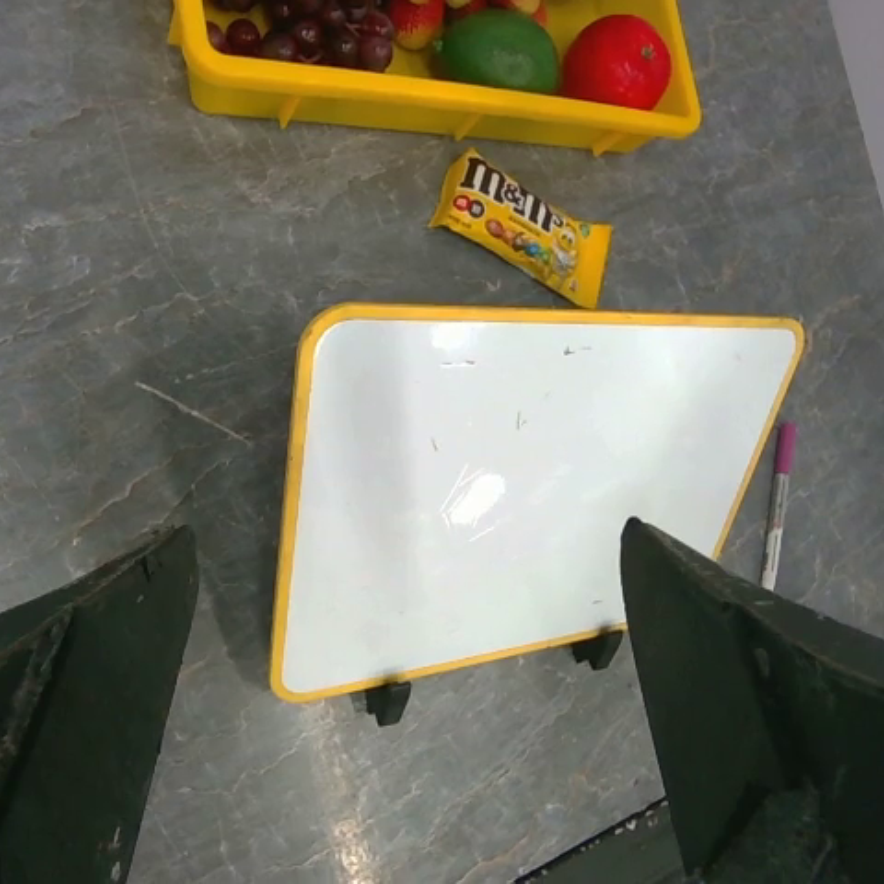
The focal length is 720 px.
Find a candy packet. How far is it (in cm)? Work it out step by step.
Position in the image: (562, 249)
Edge pixels: (509, 262), (542, 202)
Apparent size = √((542 - 509)² + (262 - 202)²) = 68 px
True size ≈ 4.8 cm
Depth = focal length · true size / apparent size = 720 · 4.8 / 68 = 50.8 cm
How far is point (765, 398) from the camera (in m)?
0.419
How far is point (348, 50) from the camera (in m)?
0.424
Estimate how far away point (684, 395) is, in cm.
38.8
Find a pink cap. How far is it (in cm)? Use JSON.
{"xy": [787, 433], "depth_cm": 61.1}
